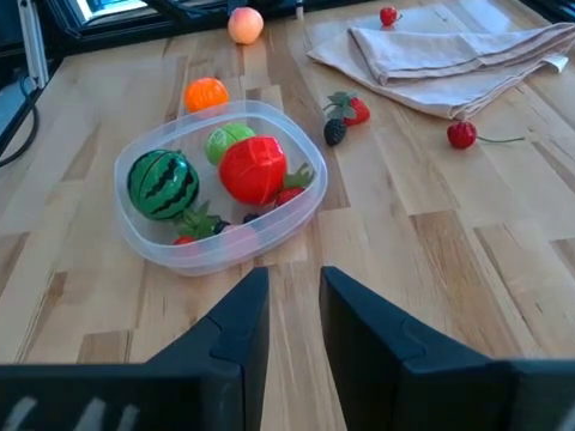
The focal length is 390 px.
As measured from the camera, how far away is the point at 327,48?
53.4 cm

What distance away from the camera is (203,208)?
0.33 metres

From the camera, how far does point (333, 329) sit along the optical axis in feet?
0.29

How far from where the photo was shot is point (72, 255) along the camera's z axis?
327mm

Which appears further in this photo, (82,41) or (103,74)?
(82,41)

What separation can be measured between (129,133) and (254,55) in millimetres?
219

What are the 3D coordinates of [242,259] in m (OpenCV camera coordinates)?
(-0.034, 0.033, 0.290)

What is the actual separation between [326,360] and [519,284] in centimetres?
14.2

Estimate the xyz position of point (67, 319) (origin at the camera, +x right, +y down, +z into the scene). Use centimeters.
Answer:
(-16.8, 7.9, 28.4)

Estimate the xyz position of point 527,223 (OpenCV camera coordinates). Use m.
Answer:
(0.183, 0.006, 0.307)

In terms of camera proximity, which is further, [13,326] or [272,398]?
[13,326]

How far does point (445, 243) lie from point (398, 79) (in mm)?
238

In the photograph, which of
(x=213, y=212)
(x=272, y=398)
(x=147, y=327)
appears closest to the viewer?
(x=272, y=398)

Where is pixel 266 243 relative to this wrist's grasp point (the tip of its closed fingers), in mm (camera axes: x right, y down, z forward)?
(-19, 1, 166)

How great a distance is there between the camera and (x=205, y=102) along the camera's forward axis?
1.429 ft

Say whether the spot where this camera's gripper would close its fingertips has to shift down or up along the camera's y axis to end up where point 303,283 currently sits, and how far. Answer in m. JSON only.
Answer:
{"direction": "down", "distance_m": 0.031}

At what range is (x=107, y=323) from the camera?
0.915 ft

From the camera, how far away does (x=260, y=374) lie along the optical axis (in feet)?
0.27

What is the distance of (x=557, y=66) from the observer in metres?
0.43

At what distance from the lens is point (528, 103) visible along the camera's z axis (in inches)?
16.11

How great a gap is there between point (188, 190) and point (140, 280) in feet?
0.27

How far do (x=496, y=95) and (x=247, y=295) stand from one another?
0.43m

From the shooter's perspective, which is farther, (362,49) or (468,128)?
(362,49)

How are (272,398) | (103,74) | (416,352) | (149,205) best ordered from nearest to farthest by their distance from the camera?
(416,352)
(272,398)
(149,205)
(103,74)

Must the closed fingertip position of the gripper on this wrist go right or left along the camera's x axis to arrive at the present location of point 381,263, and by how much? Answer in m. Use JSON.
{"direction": "right", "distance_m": 0.066}

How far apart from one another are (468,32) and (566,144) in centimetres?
24.3

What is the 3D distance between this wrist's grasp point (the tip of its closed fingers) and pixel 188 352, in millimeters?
53
